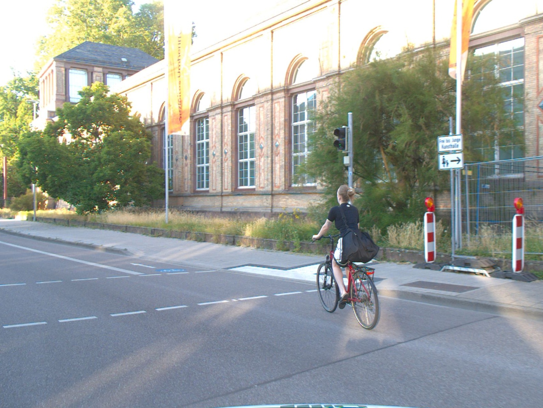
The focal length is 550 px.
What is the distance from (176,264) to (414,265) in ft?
21.4

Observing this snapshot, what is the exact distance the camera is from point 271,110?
88.5 feet

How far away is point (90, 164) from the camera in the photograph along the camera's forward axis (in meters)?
36.1

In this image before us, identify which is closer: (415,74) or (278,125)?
(415,74)

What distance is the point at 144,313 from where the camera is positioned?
7951mm

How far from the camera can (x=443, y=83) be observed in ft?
43.4

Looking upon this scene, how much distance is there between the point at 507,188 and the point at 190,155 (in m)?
22.9

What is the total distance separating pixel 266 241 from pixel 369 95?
5.55 meters

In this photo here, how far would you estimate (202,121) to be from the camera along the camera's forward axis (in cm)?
3399

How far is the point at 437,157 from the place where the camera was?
13010mm

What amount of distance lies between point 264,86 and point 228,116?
3.75 metres

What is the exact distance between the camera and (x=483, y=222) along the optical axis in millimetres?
14939

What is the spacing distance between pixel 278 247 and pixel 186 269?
12.5 feet

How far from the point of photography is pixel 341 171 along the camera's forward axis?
15.4 m

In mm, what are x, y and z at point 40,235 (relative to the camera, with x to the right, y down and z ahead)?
(-11056, 1441, 26739)

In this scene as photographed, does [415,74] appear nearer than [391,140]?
Yes

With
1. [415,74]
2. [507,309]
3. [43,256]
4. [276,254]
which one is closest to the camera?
[507,309]

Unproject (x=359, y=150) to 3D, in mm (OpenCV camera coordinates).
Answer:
(2510, -1453, 15526)

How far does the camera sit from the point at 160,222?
25184 millimetres

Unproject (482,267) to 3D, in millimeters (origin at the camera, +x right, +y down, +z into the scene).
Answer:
(4139, 1191, 10585)

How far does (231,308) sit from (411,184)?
28.9 ft

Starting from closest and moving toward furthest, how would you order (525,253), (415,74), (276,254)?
1. (525,253)
2. (415,74)
3. (276,254)

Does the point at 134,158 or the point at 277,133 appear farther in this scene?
the point at 134,158
